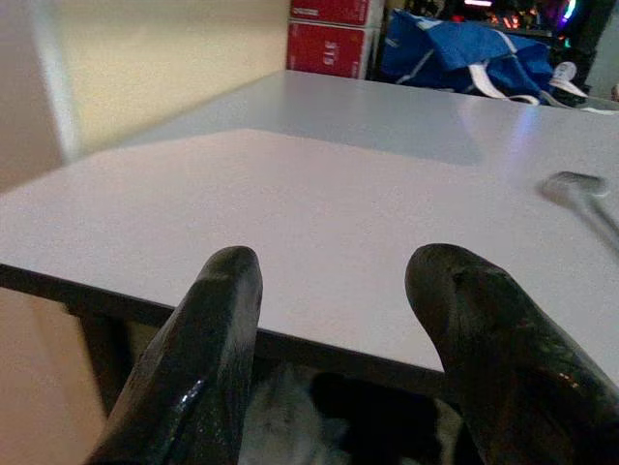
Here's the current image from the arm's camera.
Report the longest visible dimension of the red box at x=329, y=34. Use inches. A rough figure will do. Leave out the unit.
8
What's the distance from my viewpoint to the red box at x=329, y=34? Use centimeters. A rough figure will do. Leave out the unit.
84
